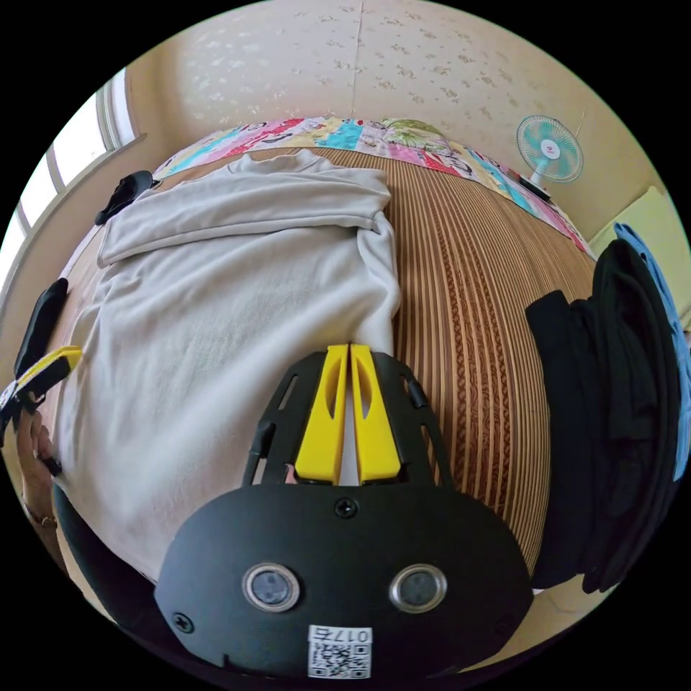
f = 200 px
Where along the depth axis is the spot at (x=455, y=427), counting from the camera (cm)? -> 13.8cm
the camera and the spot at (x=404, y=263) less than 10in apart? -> yes
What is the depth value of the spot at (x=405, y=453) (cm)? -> 6.4cm
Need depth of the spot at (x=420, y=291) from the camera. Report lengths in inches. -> 7.5in
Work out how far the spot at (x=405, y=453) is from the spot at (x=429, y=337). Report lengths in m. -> 0.127m
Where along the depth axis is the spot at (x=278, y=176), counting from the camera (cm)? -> 20.0cm
